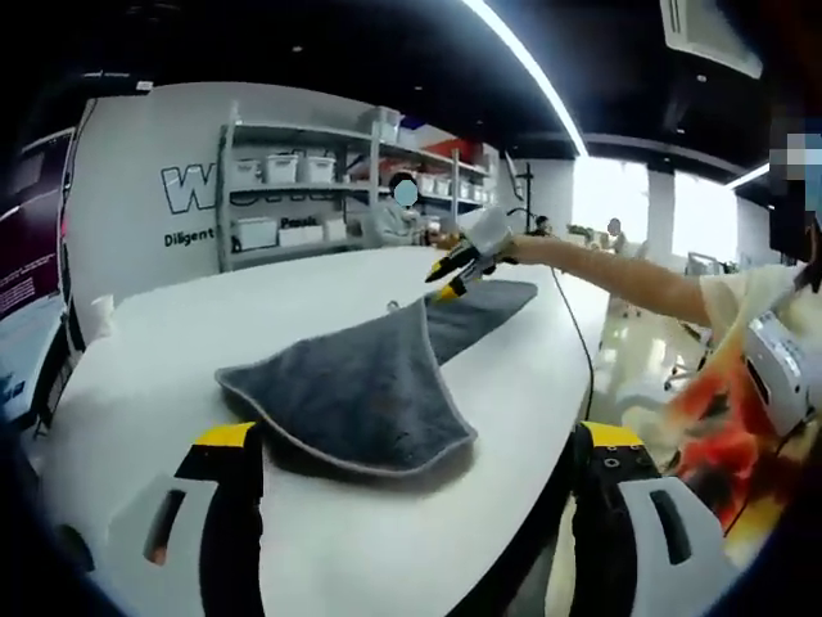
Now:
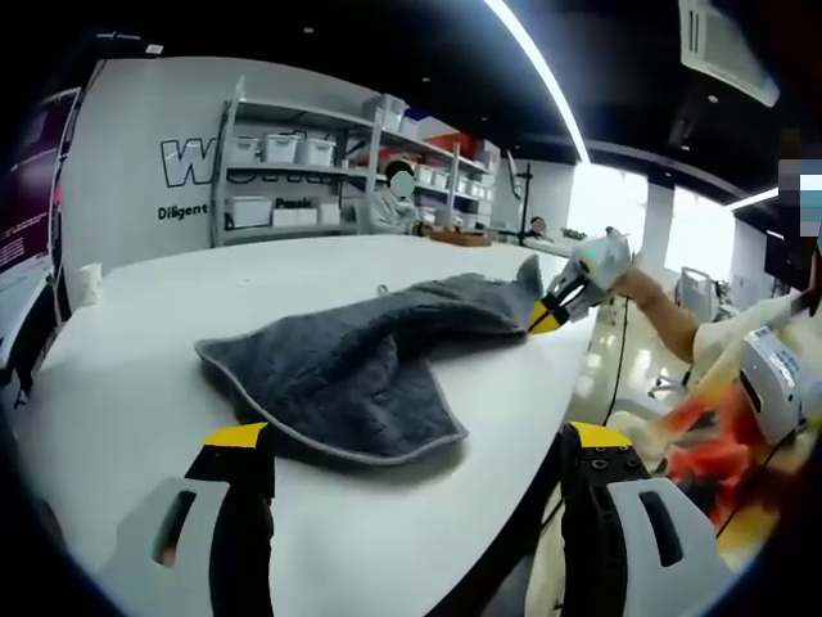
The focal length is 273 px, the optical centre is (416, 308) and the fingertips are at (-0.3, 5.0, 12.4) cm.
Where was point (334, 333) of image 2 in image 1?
[347, 353]
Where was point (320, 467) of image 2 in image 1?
[340, 482]
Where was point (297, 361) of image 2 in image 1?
[313, 383]
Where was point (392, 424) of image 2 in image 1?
[405, 436]
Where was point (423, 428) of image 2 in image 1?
[435, 437]
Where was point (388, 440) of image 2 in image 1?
[402, 452]
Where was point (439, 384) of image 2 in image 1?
[449, 393]
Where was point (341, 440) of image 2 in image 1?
[358, 455]
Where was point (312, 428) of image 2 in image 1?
[331, 446]
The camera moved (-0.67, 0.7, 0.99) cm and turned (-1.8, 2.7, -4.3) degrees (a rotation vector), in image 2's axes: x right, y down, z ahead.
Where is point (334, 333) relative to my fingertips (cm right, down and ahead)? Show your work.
Same point in image 1: (347, 353)
Lens distortion: small
With the camera's turn undone = (347, 353) rotated by (1.8, -2.7, 4.3) degrees = (331, 339)
Shift in y = 339 − 333 = 6 px, too small to triangulate
Estimated depth ≈ 33.2 cm
Right of the camera ≈ -10.2 cm
Down from the camera ≈ 3.1 cm
Offset = (right, down, depth) − fingertips = (-10.2, 3.1, 33.2) − (-0.3, 5.0, 12.4) = (-9.9, -1.9, 20.8) cm
Between the fingers? no
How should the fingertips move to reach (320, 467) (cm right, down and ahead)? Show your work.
Same point in image 1: (340, 482)
Lens distortion: too large to triangulate
Estimated depth ≈ 15.8 cm
Right of the camera ≈ -6.6 cm
Down from the camera ≈ 11.0 cm
Offset = (right, down, depth) − fingertips = (-6.6, 11.0, 15.8) − (-0.3, 5.0, 12.4) = (-6.3, 6.0, 3.4) cm
Between the fingers? no
